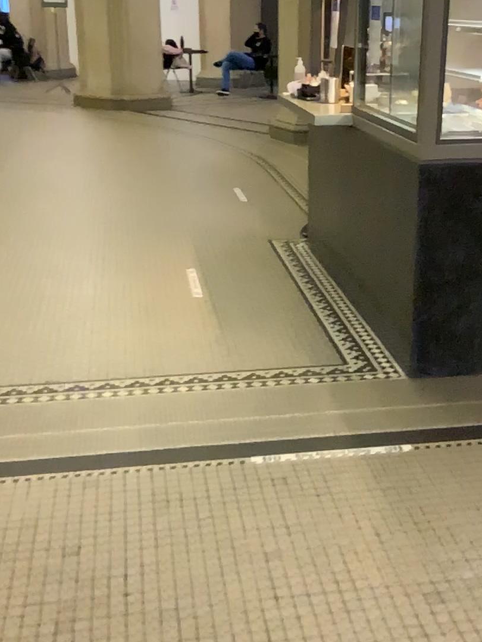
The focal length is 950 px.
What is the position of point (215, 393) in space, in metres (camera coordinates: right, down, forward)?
(-0.11, 0.30, 3.99)

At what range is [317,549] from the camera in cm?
282

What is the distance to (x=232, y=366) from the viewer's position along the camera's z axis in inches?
168

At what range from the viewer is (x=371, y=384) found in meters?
4.06

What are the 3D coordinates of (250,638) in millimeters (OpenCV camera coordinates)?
(26, 808, 2422)

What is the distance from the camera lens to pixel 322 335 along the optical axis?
4.63m

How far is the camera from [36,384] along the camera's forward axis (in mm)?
4109

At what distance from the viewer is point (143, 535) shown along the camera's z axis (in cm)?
291

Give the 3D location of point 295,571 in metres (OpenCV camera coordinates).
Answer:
(0.16, 0.71, 2.70)

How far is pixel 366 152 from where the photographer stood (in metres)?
4.57

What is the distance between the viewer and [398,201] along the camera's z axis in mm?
4309

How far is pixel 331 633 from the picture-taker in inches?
95.6
